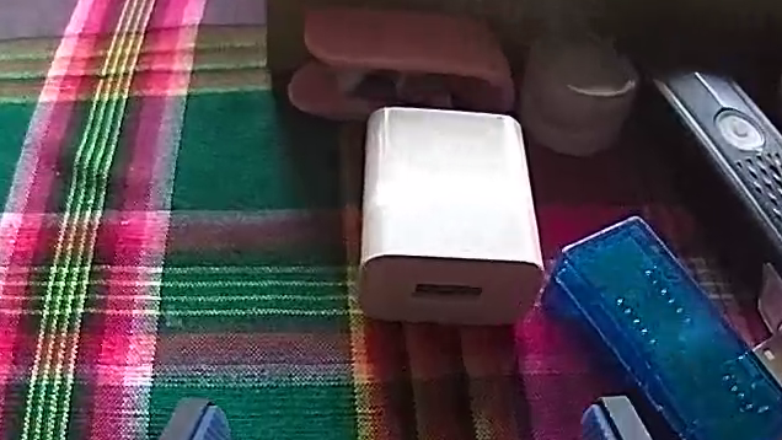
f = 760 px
If this photo were printed and then turned round through a half circle, which side would the black remote at column 759, row 183 be on, left or right?
(A) right (B) left
Answer: B
Listing them right to left as the camera sees them, which should I name first, the black remote at column 759, row 183 or the white charger at column 449, row 212?
(A) the white charger (B) the black remote
Answer: B
